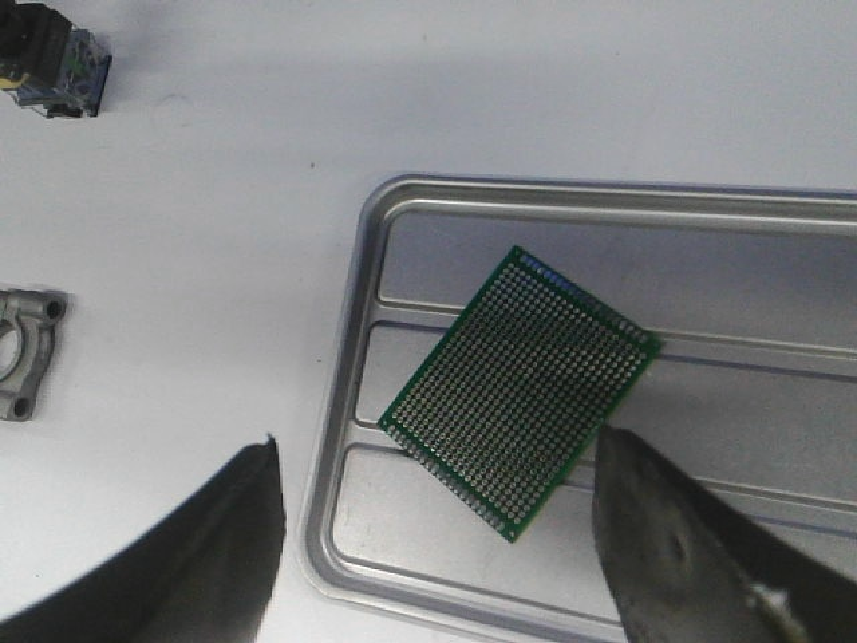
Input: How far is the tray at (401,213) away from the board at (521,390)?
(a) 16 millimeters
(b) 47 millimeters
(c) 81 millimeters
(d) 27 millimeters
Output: (c)
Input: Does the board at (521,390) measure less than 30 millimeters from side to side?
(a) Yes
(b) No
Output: (b)
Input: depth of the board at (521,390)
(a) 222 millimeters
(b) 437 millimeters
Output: (a)
